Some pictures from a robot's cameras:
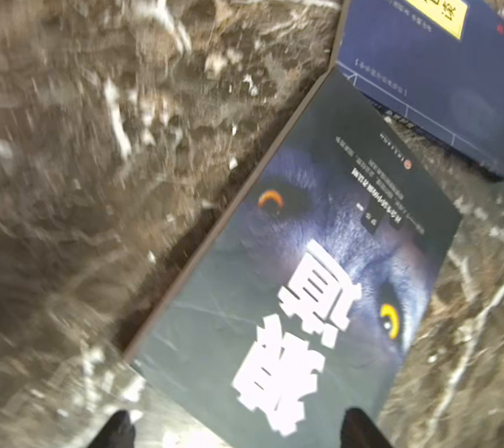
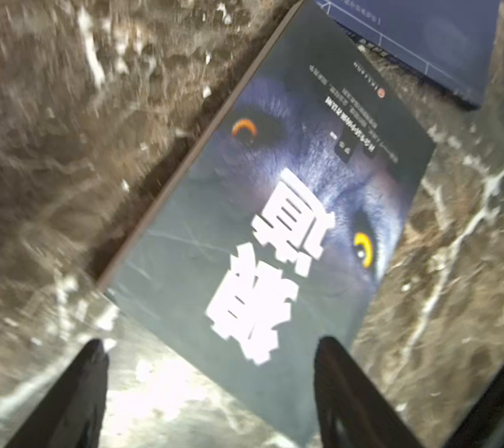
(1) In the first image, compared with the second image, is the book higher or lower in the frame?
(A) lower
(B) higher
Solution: A
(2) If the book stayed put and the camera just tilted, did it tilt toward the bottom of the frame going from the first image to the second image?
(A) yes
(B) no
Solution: A
